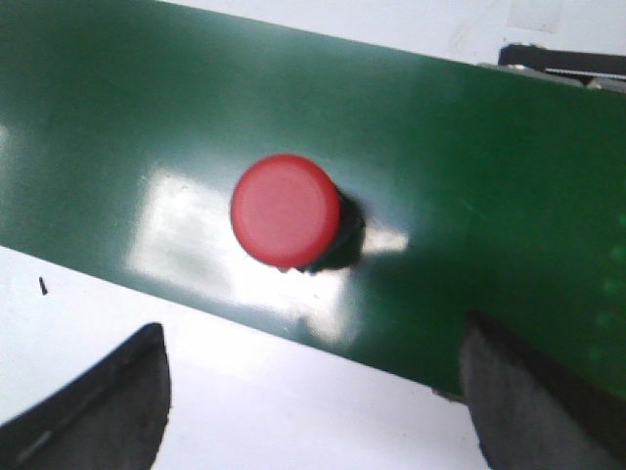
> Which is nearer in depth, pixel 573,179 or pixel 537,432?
Pixel 537,432.
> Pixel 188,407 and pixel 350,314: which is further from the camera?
Pixel 188,407.
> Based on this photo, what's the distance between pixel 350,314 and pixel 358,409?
9.5 cm.
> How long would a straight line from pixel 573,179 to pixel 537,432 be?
16.8 cm.
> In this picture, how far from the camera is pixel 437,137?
22.9 cm.
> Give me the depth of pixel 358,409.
29.4 cm.
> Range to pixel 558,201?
21.8 cm.
